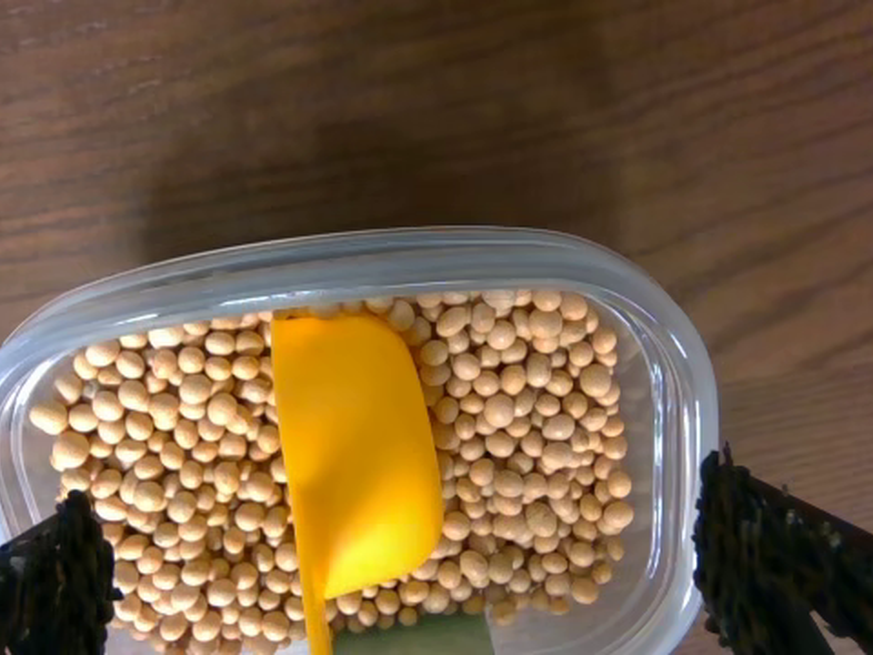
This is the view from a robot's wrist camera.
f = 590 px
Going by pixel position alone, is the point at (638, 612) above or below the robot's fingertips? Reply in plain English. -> The point at (638, 612) appears below the robot's fingertips in the 2D image.
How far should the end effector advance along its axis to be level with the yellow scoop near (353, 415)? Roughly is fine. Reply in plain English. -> Something like 3 cm.
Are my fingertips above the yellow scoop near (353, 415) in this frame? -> No.
